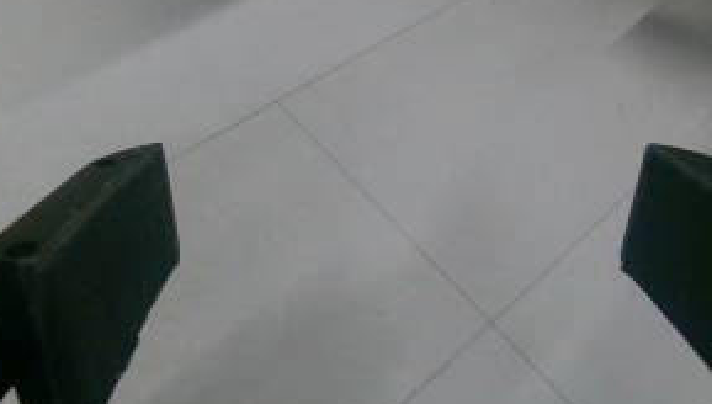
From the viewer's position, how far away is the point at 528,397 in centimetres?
12.5

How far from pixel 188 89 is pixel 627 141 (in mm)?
139

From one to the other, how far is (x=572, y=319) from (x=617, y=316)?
0.040ft

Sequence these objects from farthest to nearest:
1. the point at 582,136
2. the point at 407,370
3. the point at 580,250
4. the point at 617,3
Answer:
1. the point at 617,3
2. the point at 582,136
3. the point at 580,250
4. the point at 407,370

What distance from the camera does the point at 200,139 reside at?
158 mm

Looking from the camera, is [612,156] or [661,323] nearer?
[661,323]

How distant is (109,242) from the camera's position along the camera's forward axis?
0.075 m

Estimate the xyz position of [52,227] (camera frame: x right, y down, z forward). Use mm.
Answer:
(-38, 3, 67)

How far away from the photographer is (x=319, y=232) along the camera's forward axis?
14.4 cm

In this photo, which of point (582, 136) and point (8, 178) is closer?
point (8, 178)

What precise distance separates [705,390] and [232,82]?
6.19 inches

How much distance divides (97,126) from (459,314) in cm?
11.6

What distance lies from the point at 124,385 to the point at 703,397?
139 millimetres

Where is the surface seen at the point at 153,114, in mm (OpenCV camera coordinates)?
(-60, -26, 161)

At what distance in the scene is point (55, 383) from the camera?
65 millimetres

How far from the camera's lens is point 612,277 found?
5.64 inches

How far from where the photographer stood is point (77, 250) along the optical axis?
6.7cm

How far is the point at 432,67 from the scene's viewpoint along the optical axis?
7.07 inches

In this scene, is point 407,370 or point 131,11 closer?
point 407,370

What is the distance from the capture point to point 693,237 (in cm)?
7.6

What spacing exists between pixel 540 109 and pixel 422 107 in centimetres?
3.9

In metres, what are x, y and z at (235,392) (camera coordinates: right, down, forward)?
(-0.028, 0.044, 0.121)

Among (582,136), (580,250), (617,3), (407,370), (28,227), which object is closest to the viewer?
(28,227)
